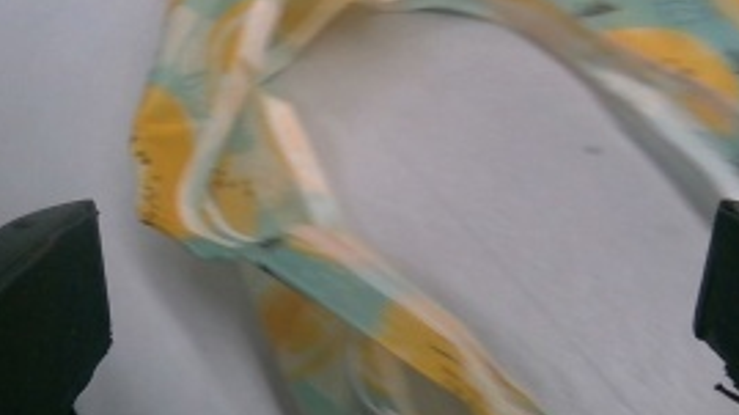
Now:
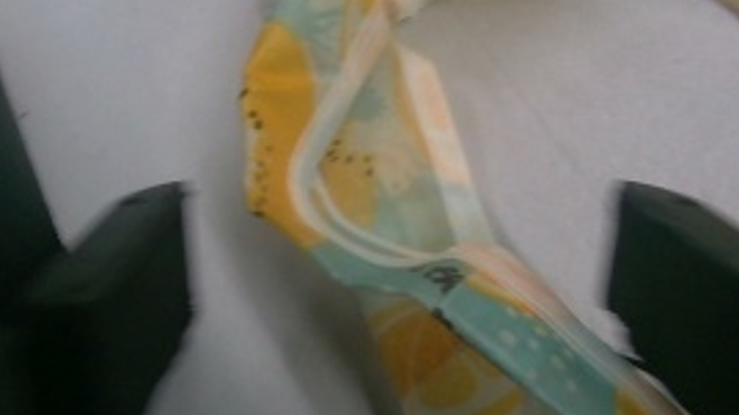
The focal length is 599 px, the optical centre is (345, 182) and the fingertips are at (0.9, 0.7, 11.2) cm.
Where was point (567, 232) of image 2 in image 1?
[410, 220]
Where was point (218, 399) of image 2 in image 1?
[144, 382]
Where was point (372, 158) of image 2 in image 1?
[249, 181]
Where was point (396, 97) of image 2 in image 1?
[264, 133]
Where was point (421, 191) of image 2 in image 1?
[290, 201]
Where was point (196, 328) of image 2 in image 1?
[124, 331]
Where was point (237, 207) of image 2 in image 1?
[135, 222]
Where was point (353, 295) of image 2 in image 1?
[239, 285]
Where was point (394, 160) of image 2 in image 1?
[267, 181]
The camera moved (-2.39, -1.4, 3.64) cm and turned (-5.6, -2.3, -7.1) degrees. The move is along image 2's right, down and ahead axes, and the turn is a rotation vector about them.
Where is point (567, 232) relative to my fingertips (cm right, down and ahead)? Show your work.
Match in image 1: (410, 220)
Lens distortion: small
With the camera's turn undone = (410, 220) rotated by (5.6, 2.3, 7.1) degrees = (433, 171)
Shift in x = 433 - 567 = -134 px
Pixels from centre = 433 - 345 = 88 px
Depth = (focal length * move right - pixels from centre * move ahead) / shift = (599 * (-2.39) - 88 * 3.64) / (-134) = (-1431.61 - 320.32) / (-134) = -1751.93 / (-134) = 13.1 cm
Right of the camera = (x - centre x) * depth / focal length = (567 - 345) * 13.1 / 599 = 4.9 cm
Down from the camera = (y - centre y) * depth / focal length = (232 - 182) * 13.1 / 599 = 1.1 cm
From the fingertips = (right, down, depth) - fingertips = (4.9, 1.1, 13.1) - (0.9, 0.7, 11.2) = (4.0, 0.4, 1.9) cm
If I closed now, would that point be between the fingertips? no
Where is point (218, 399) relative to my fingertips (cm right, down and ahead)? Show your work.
Match in image 1: (144, 382)
Lens distortion: small
With the camera's turn undone = (144, 382) rotated by (5.6, 2.3, 7.1) degrees = (156, 293)
Shift in y = 293 - 399 = -106 px
Pixels from centre = 293 - 182 = 111 px
Depth = (focal length * move down - pixels from centre * move ahead) / shift = (599 * (-1.4) - 111 * 3.64) / (-106) = (-838.6 - 404.04) / (-106) = -1242.64 / (-106) = 11.7 cm
Right of the camera = (x - centre x) * depth / focal length = (218 - 345) * 11.7 / 599 = -2.5 cm
Down from the camera = (y - centre y) * depth / focal length = (399 - 182) * 11.7 / 599 = 4.2 cm
From the fingertips = (right, down, depth) - fingertips = (-2.5, 4.2, 11.7) - (0.9, 0.7, 11.2) = (-3.4, 3.5, 0.5) cm
If I closed now, would that point be between the fingertips? no
